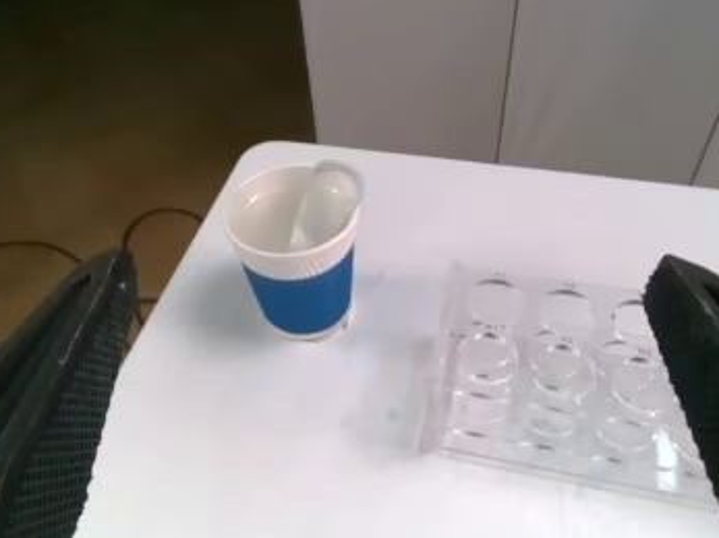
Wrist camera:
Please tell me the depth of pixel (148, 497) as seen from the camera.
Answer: 37 centimeters
